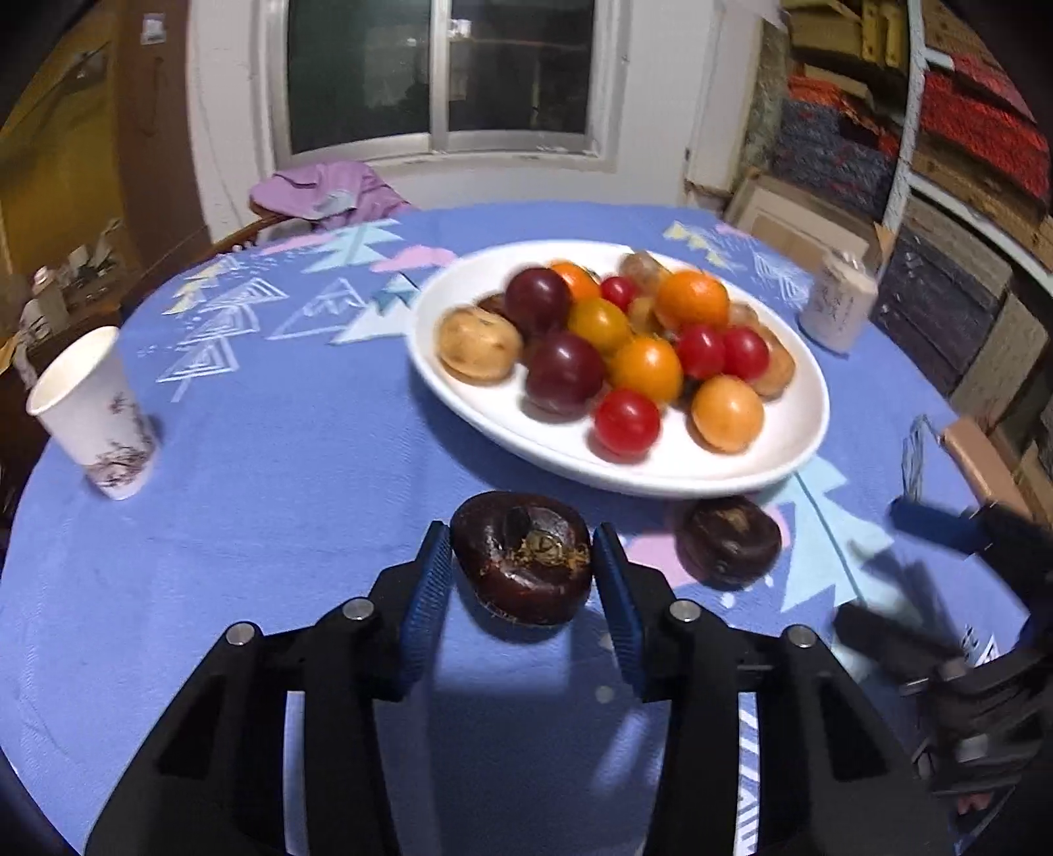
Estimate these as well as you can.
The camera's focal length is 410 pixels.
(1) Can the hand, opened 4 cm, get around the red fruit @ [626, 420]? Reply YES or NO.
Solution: YES
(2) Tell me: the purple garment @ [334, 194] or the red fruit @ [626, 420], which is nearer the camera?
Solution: The red fruit is the nearer one.
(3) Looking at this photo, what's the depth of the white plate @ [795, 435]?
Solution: Around 0.178 m.
